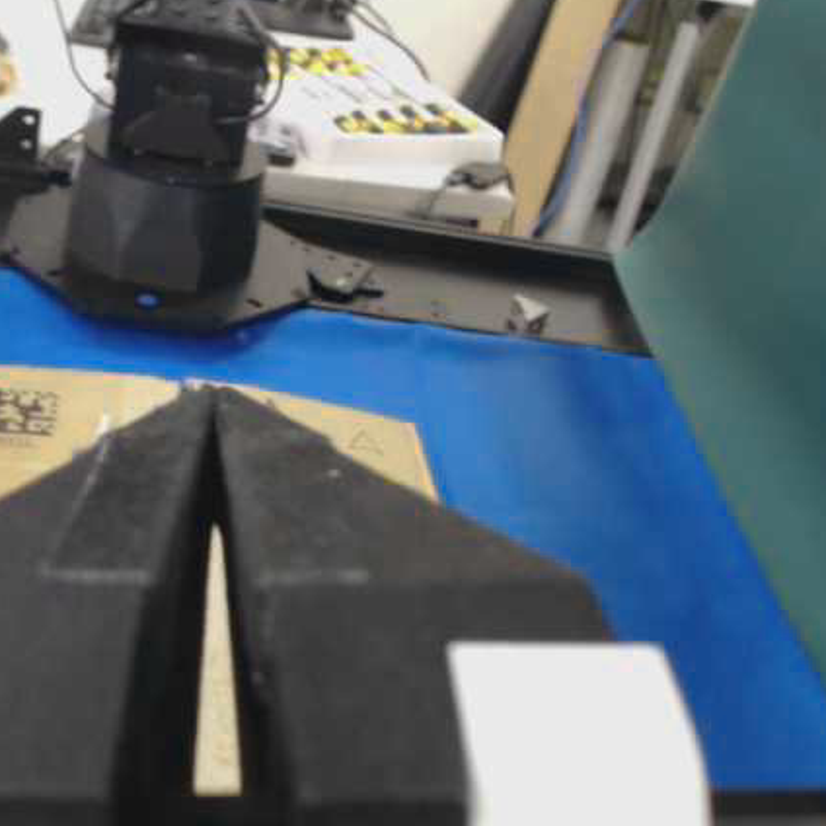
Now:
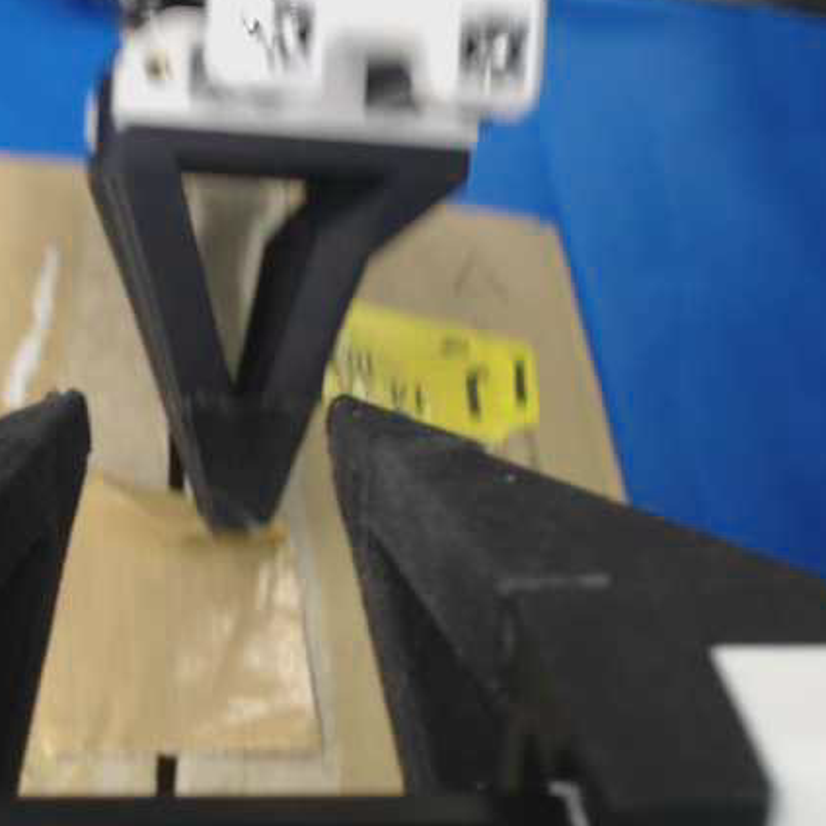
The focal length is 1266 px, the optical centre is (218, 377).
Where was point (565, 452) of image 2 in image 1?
hidden
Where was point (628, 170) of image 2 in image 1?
[494, 445]
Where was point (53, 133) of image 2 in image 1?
hidden
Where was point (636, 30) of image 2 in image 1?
[499, 361]
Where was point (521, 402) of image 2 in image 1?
hidden
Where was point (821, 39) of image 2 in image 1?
[636, 370]
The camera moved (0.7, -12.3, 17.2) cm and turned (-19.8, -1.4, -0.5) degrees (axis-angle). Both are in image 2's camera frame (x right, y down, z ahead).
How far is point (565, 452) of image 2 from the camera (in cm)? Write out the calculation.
Same point in image 1: hidden, so can't triangulate
Depth ≈ 28.6 cm
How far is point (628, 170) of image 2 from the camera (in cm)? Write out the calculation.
Same point in image 1: (494, 445)
Lens distortion: small
Corrected for the turn = (494, 445) rotated by (19.8, 1.4, 0.5) degrees = (541, -2)
Disparity in y = -2 - 170 = -172 px
Pixels from centre = -2 - 377 = -379 px
Depth = (focal length * move down - pixels from centre * move ahead) / disparity = (1266 * (-12.3) - (-379) * 17.2) / (-172) = (-15571.8 - (-6518.8)) / (-172) = -9053 / (-172) = 52.6 cm
